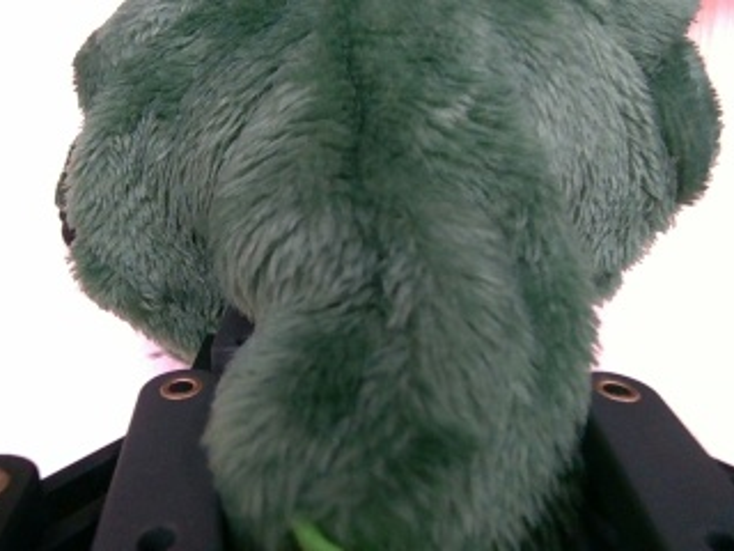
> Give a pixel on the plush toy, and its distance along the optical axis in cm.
(377, 230), 6.8 cm
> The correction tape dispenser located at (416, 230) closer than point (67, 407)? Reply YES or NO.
not visible
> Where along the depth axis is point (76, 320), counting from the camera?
approx. 16.7 cm
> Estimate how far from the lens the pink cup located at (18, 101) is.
no pink cup visible
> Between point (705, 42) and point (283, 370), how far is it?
approx. 27.3 cm
